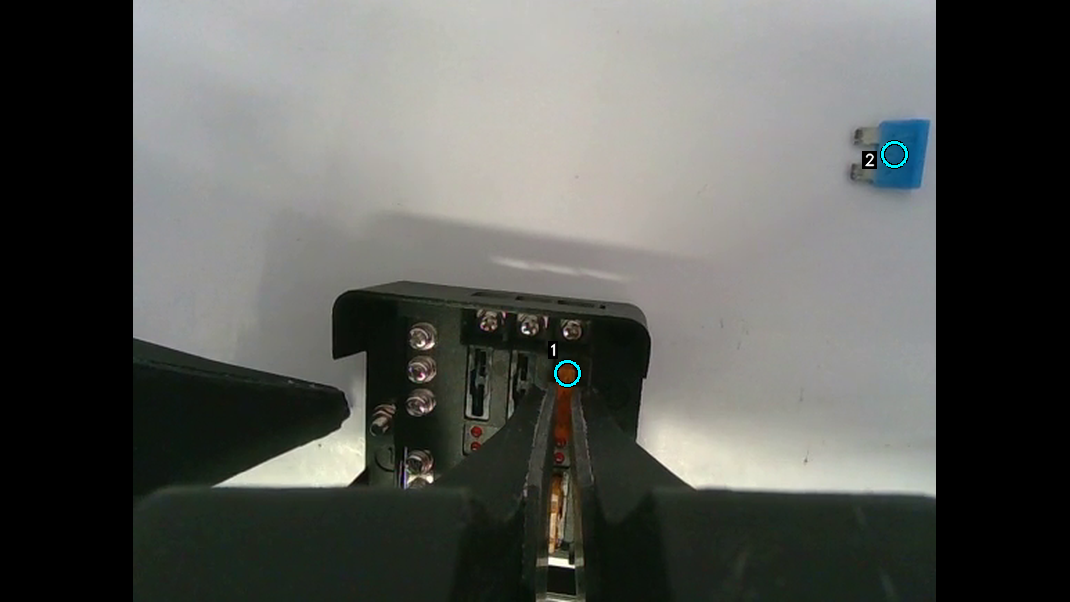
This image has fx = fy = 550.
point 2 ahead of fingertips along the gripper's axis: 0.052 m.
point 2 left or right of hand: Right.
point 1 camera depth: 0.148 m.
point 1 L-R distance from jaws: Right by 0.004 m.
